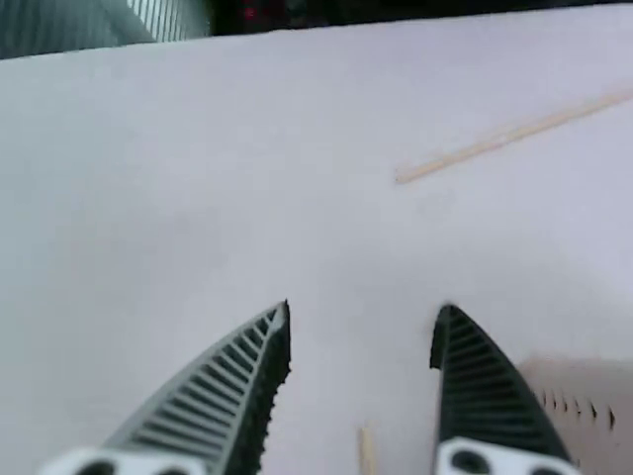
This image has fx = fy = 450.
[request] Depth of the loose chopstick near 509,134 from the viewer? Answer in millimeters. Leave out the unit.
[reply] 328
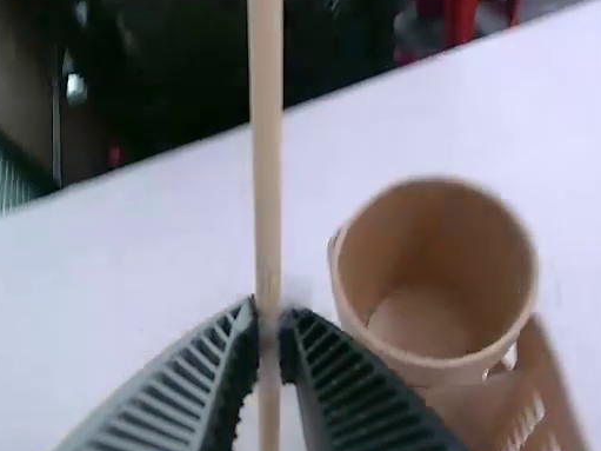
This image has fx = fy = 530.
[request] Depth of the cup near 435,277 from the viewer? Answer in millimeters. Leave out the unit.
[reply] 260
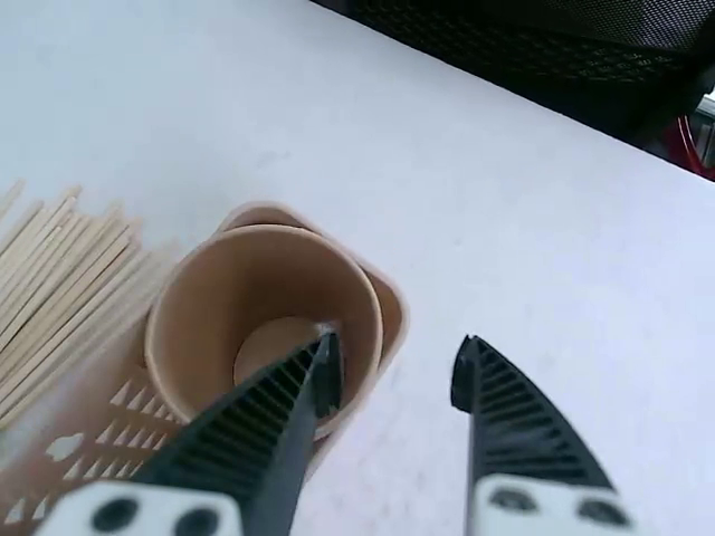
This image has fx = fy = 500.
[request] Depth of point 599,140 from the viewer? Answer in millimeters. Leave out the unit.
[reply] 409
